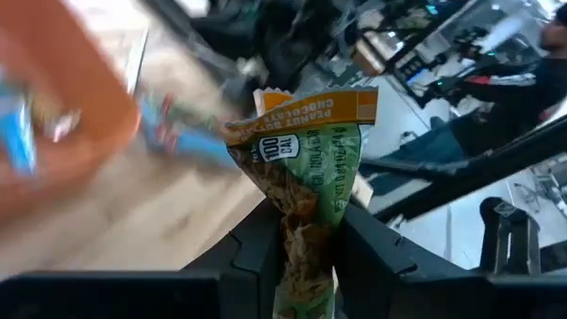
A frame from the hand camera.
Measure how far the green-brown granola bar at (x=302, y=166) and pixel (x=51, y=202) are from each other. Measure in centimeters.
37.2cm
What's the depth of the green-brown granola bar at (x=302, y=166) in this frame in centimeters?
8.1cm
Tell me: pixel (x=159, y=44) or pixel (x=208, y=163), which is nearer the camera?
pixel (x=208, y=163)
Is pixel (x=275, y=2) at a shallower depth than pixel (x=19, y=151)?
no
